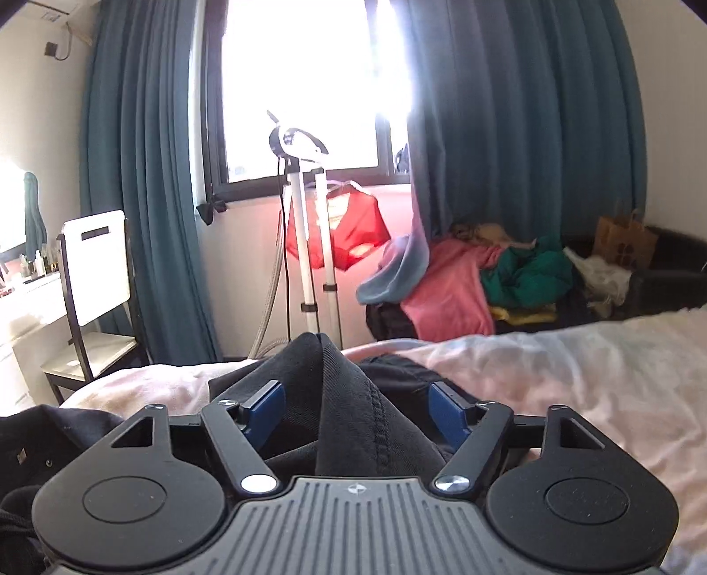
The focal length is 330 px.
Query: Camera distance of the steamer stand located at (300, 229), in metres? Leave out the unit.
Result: 0.963
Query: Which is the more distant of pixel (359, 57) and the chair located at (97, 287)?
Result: pixel (359, 57)
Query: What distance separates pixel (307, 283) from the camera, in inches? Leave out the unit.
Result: 39.6
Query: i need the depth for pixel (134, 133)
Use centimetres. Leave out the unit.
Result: 139.9
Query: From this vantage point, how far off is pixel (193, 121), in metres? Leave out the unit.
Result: 1.421
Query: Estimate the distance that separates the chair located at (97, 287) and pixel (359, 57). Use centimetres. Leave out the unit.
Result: 158.9
